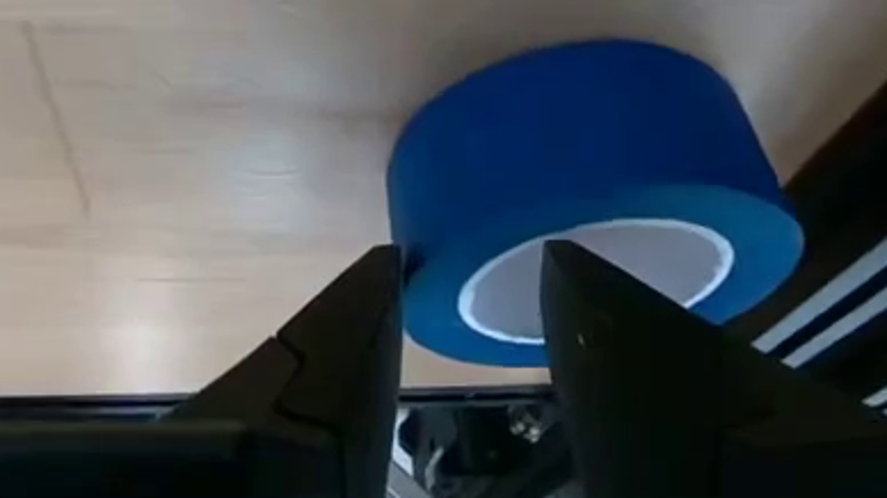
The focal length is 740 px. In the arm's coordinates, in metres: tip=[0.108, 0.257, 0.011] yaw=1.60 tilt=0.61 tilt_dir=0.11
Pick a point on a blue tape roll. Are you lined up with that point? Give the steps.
Blue tape roll: pixel (593, 197)
Where the gripper would land if lowered straight down: (467, 267)
Gap right in the image: about 0.014 m
Gap up in the image: about 0.022 m
Image right, in the arm's axes = (cos(yaw), sin(yaw)) = (cos(1.60), sin(1.60)) = (-0.029, 1.000)
Image up, in the arm's axes = (-sin(yaw), cos(yaw)) = (-1.000, -0.029)
Move = gap right * image right + gap up * image up = 0.014 * (-0.029, 1.000) + 0.022 * (-1.000, -0.029) = (-0.022, 0.013) m
Target = tip + move = (0.108, 0.257) + (-0.022, 0.013) = (0.086, 0.270) m
Length of the move = sqrt((-0.022)^2 + 0.013^2) = 0.026 m
Lined up (within 0.02 m)? 0.026 >= 0.02, so no
